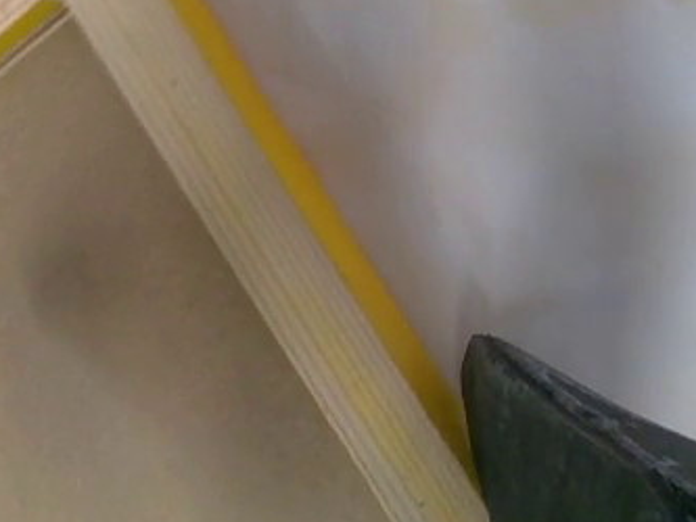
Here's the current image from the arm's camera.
From the lens, the board seen at column 120, row 520 is about 17.6cm away.
The camera sees pixel column 557, row 493 at a depth of 11.5cm.
From the lens, pixel column 343, row 495 is about 16.4cm away.
The distance from the board seen at column 120, row 520 to pixel column 166, row 414 is 2.6cm.
The distance between the camera and pixel column 3, row 230 comes out to 17.0cm.
The z-distance from the camera to pixel column 506, row 63 is 14.8cm.
